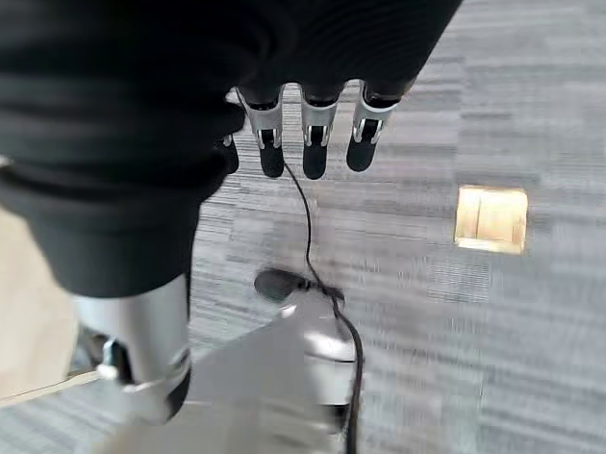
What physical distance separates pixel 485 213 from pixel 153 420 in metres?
0.610

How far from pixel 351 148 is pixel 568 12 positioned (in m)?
0.771

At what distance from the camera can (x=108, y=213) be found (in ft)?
0.271

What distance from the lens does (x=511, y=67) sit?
0.634 meters

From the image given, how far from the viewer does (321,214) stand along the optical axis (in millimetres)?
624

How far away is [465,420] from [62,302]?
752mm

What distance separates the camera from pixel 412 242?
58.5 cm

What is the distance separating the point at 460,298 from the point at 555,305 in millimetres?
144

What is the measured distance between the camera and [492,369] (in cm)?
51.8

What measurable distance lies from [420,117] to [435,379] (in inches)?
19.59

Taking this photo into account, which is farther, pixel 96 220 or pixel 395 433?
pixel 395 433

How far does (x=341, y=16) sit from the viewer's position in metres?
0.070

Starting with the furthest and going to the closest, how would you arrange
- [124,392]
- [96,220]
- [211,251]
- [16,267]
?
[211,251] > [16,267] > [124,392] > [96,220]

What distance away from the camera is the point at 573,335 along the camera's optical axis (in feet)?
1.662

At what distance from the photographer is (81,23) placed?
47 millimetres

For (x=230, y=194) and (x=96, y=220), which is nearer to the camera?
(x=96, y=220)

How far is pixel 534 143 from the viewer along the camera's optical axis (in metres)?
0.588

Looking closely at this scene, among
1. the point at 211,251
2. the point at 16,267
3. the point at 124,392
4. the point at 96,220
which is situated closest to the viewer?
the point at 96,220

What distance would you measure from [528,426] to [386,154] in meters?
0.531

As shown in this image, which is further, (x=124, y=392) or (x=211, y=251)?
(x=211, y=251)

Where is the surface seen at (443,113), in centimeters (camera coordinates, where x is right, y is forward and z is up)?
(28.0, 62.9, 22.6)

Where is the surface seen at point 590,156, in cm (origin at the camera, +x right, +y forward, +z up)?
(50.5, 55.6, 12.4)

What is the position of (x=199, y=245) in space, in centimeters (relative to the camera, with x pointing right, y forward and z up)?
(-23.7, 68.2, -4.3)
